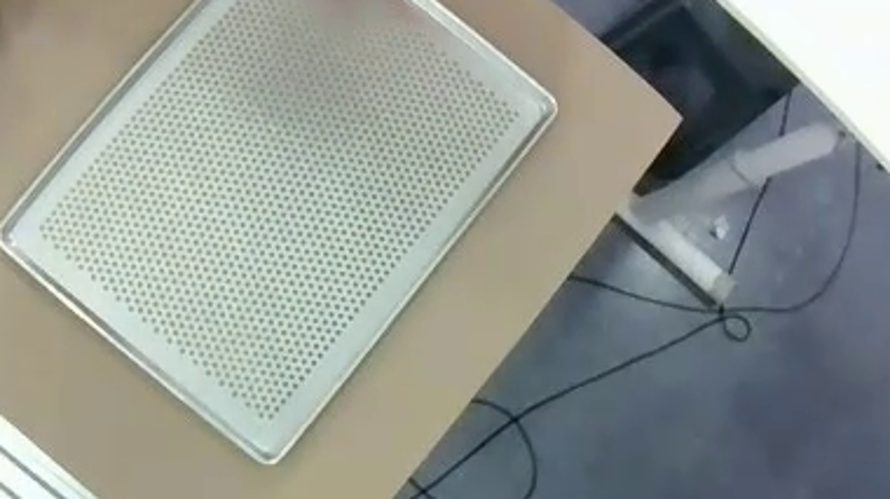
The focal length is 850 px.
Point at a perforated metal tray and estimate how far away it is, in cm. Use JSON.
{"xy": [284, 172], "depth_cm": 70.6}
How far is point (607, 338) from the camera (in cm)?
165.8
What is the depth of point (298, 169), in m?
0.707
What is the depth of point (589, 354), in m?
1.654
